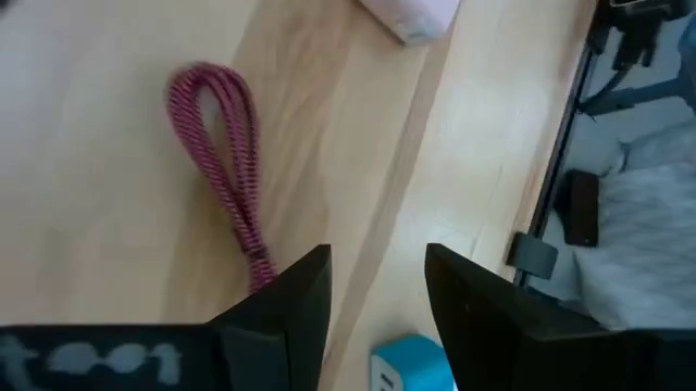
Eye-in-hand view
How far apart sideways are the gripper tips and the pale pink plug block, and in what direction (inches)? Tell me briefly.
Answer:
From here, 0.8 inches right.
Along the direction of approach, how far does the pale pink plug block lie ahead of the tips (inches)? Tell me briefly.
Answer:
The pale pink plug block: 3.2 inches.
